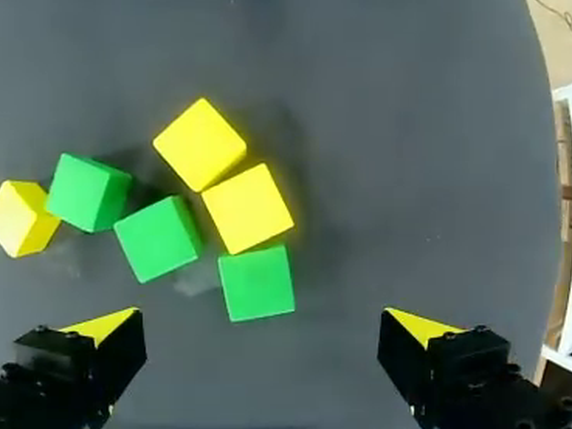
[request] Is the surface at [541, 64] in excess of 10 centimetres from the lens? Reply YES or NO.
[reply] YES
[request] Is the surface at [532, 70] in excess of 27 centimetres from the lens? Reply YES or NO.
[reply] NO
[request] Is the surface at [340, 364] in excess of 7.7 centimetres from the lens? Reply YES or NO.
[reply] YES
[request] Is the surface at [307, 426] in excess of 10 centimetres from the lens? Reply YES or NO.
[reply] YES
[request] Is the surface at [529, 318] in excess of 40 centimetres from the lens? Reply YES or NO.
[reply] NO
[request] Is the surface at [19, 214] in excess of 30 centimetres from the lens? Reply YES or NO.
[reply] NO
